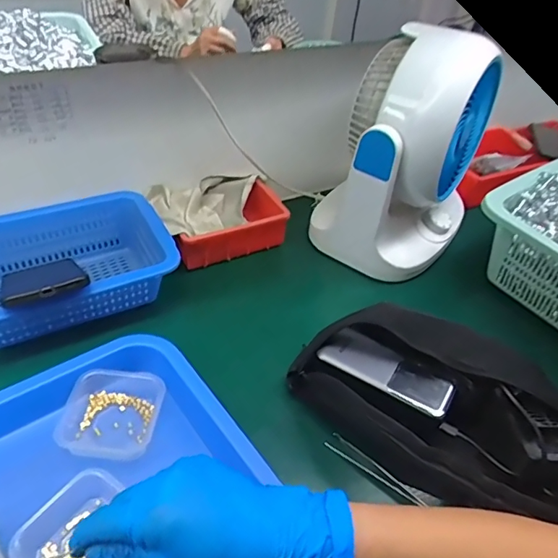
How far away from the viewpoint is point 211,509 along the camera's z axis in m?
0.28

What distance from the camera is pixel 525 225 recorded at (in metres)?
0.58

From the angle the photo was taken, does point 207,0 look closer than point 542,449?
No

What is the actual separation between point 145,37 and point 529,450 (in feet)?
3.59

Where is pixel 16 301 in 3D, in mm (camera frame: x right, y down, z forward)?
(-235, 20, 442)

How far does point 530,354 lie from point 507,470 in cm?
26.3

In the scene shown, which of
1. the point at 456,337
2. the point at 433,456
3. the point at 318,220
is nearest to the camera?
the point at 433,456

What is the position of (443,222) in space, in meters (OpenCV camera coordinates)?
(0.228, -0.079, 0.684)

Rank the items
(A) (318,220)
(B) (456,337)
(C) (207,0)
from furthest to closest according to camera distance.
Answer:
(C) (207,0) > (A) (318,220) > (B) (456,337)

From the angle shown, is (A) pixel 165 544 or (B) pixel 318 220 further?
(B) pixel 318 220

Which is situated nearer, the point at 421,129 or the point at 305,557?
the point at 305,557

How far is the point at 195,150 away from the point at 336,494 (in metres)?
0.46

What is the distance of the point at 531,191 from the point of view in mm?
633

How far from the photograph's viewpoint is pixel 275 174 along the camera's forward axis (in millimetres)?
898

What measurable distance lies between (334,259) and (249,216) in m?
0.14

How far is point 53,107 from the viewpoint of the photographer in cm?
51.2

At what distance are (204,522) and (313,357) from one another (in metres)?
0.22

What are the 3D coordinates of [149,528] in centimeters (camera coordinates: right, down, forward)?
(-7.1, 13.8, 27.1)

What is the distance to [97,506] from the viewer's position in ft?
1.30

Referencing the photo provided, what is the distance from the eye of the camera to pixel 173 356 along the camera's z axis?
478 millimetres

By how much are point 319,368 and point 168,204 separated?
0.989 ft

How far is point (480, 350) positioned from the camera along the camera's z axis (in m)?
0.47

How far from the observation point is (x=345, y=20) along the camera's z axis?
8.116 ft
